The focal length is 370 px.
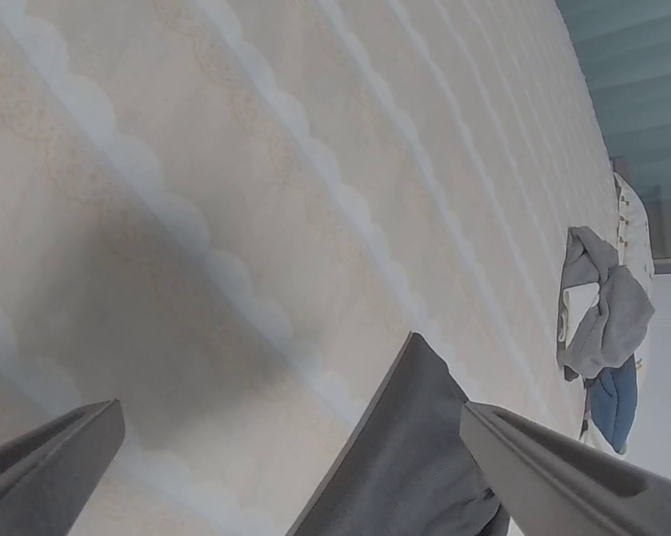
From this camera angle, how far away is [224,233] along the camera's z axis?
14.8 cm

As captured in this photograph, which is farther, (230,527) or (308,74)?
(308,74)

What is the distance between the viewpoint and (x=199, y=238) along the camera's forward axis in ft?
0.458

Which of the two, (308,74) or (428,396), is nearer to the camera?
(308,74)

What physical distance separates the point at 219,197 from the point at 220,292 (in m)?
0.040

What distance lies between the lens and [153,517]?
12.2 centimetres

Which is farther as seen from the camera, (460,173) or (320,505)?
(460,173)

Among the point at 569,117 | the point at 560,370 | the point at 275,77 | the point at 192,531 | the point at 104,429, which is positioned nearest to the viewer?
the point at 104,429

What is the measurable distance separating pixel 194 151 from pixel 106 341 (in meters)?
0.081

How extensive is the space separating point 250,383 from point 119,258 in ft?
0.255

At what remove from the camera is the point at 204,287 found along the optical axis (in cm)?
14.1

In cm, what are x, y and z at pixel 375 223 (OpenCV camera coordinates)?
(2.3, -2.6, 21.3)

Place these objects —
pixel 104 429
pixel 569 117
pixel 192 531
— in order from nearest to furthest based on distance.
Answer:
pixel 104 429 < pixel 192 531 < pixel 569 117

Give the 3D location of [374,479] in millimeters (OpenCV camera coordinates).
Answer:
(24, 120, 196)

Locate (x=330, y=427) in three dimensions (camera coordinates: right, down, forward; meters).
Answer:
(-0.002, 0.085, 0.190)

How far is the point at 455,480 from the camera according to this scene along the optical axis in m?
0.268

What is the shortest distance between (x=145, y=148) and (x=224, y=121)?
38mm

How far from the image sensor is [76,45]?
100mm

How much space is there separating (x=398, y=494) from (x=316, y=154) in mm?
209

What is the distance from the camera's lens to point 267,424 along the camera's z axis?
0.162 metres

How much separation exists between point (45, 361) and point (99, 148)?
0.251ft

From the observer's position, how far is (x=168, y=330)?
0.427 ft

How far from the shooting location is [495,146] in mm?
341
